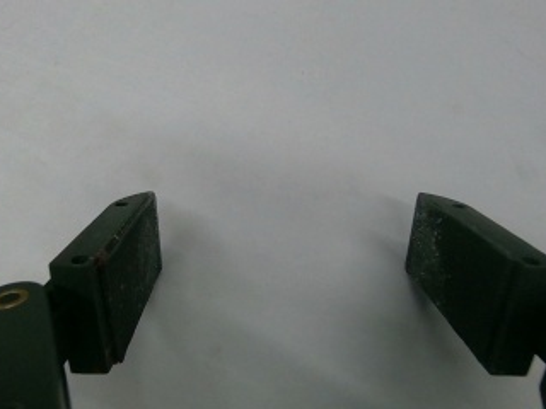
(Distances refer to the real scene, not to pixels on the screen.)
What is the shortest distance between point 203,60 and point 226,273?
0.346ft

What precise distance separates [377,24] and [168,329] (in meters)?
0.179

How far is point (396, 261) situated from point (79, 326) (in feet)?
0.375

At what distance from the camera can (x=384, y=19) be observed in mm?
198

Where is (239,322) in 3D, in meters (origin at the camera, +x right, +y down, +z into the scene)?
(-0.012, 0.043, 0.133)

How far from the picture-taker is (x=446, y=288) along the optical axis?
0.094m

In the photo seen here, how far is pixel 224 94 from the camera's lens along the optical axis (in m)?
0.172

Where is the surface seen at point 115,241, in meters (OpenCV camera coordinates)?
(-0.034, 0.008, 0.078)

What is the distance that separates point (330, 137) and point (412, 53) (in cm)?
6.8

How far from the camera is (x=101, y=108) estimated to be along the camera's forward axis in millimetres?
165

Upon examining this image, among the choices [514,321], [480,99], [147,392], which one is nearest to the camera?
[514,321]

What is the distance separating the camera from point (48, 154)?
6.05 inches

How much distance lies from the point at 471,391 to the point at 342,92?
0.131 metres

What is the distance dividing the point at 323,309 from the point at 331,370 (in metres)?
0.021

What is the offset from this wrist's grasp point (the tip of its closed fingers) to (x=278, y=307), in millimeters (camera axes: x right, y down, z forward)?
(-1, 31, 24)

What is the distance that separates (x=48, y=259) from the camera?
0.137 m

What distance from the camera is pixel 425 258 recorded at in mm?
109

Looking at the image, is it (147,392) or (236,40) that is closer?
(147,392)

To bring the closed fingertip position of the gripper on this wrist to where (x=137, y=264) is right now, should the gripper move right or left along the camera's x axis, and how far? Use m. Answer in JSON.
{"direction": "left", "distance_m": 0.036}

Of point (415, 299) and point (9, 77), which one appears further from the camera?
point (9, 77)

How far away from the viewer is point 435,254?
100 millimetres

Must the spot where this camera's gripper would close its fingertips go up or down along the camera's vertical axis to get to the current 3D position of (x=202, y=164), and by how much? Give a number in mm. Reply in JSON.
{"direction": "up", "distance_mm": 24}

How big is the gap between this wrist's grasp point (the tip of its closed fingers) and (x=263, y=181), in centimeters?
4.7

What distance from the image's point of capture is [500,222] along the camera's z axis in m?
0.155

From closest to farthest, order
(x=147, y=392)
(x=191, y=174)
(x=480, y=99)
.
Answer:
(x=147, y=392)
(x=191, y=174)
(x=480, y=99)

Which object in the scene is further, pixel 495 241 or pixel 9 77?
pixel 9 77

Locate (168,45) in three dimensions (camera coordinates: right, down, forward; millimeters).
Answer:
(-52, -80, 182)
